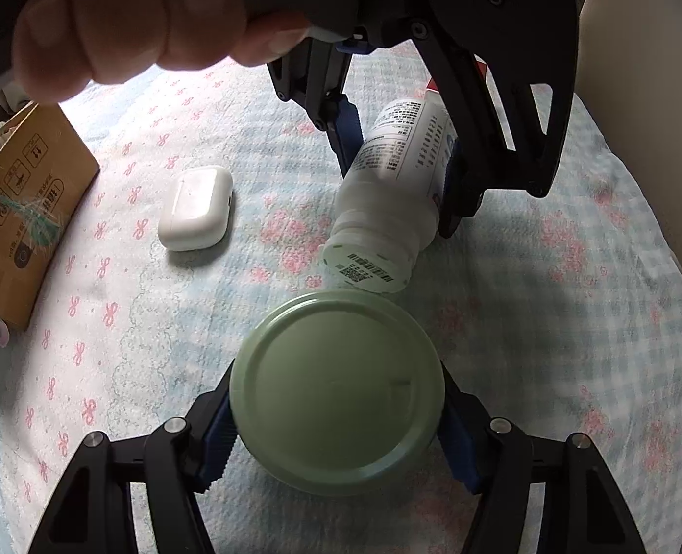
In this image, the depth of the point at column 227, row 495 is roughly 9.9 cm.
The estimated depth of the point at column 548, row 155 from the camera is 7.6 cm.
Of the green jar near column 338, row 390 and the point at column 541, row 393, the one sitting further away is the point at column 541, row 393.
